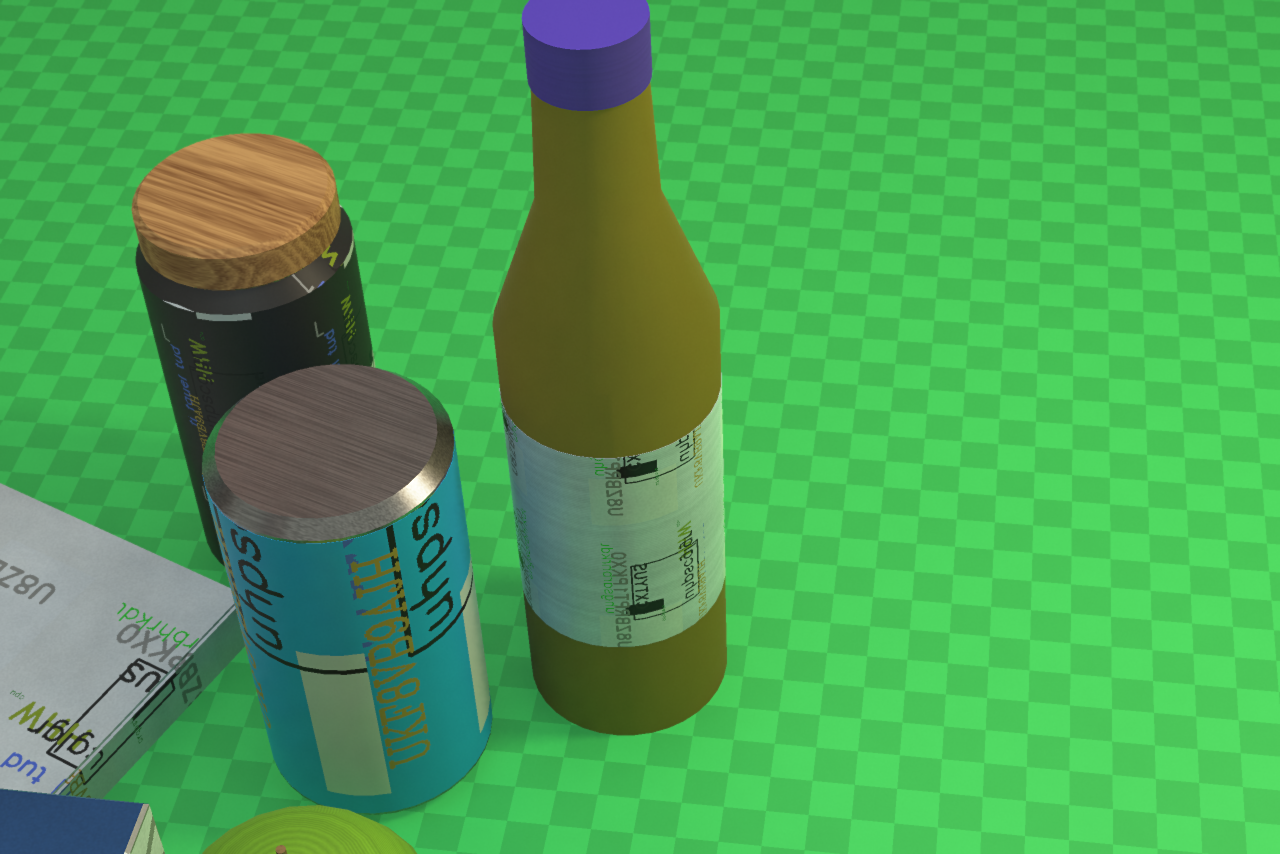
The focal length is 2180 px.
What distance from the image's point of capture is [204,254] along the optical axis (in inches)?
23.61

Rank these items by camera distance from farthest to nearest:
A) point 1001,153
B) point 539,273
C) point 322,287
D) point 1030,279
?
1. point 1001,153
2. point 1030,279
3. point 322,287
4. point 539,273

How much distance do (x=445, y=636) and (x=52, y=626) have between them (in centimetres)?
14.5

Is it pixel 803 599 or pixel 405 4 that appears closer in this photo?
pixel 803 599

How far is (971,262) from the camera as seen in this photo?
799mm

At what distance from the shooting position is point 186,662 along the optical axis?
2.138ft

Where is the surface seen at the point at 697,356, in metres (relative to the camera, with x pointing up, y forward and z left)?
(0.018, 0.559, -0.015)

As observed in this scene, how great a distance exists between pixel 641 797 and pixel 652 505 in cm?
9.9

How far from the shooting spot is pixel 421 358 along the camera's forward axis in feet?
2.535

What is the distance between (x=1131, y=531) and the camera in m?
0.698

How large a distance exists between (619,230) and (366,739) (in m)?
0.165

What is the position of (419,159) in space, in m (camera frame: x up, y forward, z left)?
(0.106, 0.859, 0.087)

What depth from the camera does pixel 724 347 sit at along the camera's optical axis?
2.527 ft

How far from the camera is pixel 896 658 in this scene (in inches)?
26.11

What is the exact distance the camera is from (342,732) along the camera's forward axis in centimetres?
59.8

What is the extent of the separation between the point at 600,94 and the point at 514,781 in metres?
0.224

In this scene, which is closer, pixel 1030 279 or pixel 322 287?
pixel 322 287

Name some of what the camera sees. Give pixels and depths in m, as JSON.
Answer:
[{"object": "can", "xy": [353, 584], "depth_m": 0.558}]
